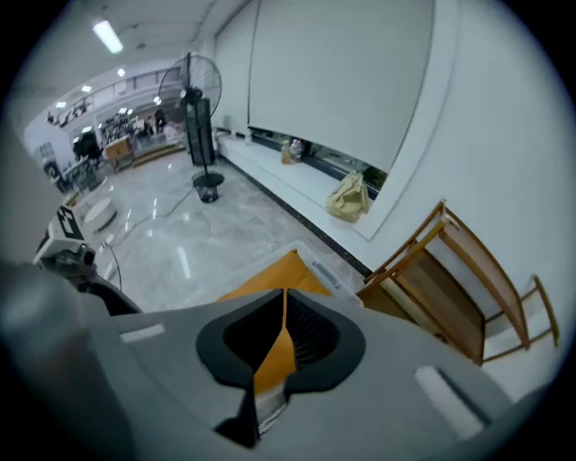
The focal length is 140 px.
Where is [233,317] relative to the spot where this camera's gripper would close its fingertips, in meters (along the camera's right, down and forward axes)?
(-0.023, -0.004, -0.043)

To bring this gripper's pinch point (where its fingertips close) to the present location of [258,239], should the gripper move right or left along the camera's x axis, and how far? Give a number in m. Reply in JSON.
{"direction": "left", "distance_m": 0.219}

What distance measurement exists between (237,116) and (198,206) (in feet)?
4.87

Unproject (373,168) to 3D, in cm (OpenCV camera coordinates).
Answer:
(69.2, -48.4, 95.3)

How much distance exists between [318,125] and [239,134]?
1.53m

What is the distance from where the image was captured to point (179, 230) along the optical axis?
1004mm

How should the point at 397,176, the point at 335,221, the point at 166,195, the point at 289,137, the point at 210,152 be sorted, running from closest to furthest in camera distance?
the point at 397,176 < the point at 335,221 < the point at 289,137 < the point at 166,195 < the point at 210,152

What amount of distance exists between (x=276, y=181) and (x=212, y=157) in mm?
1727

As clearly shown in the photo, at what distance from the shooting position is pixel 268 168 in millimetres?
1245

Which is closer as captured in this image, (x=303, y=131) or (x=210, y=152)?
(x=303, y=131)

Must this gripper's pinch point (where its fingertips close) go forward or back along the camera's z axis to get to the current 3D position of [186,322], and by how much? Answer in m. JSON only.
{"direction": "back", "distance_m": 0.056}

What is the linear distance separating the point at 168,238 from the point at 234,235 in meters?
0.59

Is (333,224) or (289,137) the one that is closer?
(333,224)

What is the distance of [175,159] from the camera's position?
2.25 metres

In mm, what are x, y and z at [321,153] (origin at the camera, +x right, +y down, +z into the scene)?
(344, -765, 1271)

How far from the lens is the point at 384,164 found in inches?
25.51

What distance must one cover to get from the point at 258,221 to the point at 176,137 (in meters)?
3.66

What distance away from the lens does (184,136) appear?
2.50 metres

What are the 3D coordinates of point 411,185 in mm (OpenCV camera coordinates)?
(540, -185, 459)

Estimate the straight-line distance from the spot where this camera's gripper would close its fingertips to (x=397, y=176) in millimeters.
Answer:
684

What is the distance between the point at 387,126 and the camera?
0.54 metres

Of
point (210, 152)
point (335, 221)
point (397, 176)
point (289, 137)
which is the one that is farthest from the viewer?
point (210, 152)

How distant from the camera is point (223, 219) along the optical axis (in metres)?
1.15

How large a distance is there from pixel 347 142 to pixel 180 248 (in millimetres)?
1410

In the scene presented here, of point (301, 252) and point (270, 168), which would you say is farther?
point (270, 168)

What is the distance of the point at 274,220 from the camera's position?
1.20 meters

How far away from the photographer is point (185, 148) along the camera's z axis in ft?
8.81
